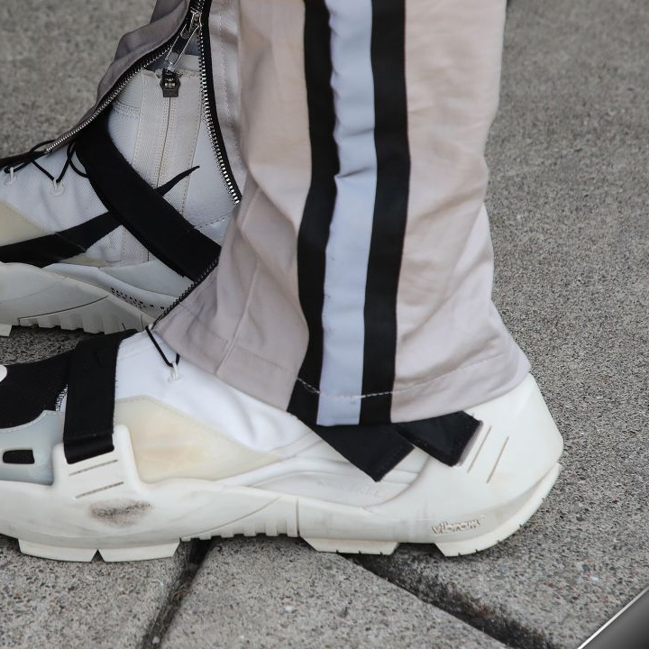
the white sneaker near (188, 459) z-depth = 69.3 cm
